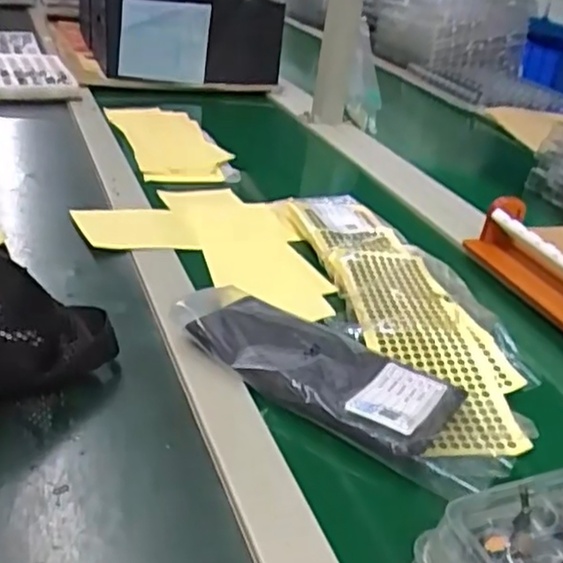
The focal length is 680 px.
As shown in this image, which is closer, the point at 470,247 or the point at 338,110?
the point at 470,247

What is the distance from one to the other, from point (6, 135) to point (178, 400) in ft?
2.14

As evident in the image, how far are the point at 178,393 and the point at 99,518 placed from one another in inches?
4.06

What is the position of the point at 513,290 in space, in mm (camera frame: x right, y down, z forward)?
(235, 9, 689)

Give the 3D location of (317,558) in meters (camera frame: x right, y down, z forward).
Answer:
(0.019, 0.145, 0.357)

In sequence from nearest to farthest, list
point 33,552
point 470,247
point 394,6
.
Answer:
point 33,552 → point 470,247 → point 394,6

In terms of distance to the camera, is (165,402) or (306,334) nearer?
(165,402)

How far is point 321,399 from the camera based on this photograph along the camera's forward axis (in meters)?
0.45

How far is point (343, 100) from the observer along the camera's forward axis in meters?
1.10

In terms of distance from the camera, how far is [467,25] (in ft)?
5.05

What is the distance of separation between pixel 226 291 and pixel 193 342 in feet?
0.22

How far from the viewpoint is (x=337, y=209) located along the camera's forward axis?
750mm

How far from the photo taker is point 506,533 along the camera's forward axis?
32.2 centimetres

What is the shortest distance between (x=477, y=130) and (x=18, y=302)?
1.08m

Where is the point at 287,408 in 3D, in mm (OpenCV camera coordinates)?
(4, 86, 462)

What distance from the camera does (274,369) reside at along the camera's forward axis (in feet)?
1.52

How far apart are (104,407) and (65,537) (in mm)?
110

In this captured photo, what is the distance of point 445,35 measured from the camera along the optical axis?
1.46 metres

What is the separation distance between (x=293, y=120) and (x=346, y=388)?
2.265 ft

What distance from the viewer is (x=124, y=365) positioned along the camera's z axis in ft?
1.57

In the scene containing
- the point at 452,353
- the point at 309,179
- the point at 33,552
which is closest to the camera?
the point at 33,552

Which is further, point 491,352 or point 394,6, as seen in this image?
point 394,6

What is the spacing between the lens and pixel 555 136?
95.5 cm
